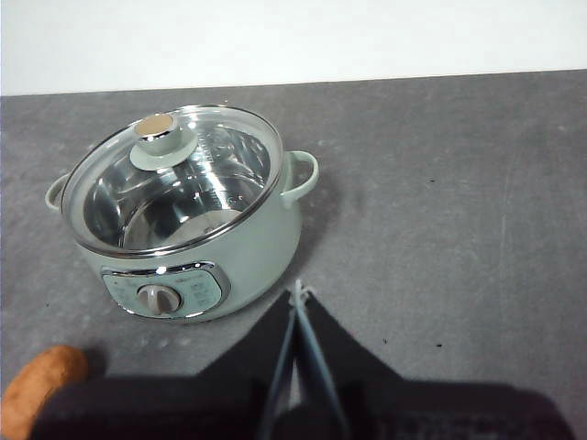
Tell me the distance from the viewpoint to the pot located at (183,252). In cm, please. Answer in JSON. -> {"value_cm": 36.5}
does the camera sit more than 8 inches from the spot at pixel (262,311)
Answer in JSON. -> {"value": true}
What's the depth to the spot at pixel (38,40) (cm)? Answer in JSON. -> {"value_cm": 82.4}
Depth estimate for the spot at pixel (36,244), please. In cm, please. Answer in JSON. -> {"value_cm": 59.1}
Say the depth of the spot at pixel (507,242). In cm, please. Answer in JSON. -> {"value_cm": 47.6}
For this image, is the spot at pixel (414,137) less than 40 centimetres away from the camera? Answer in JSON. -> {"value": false}
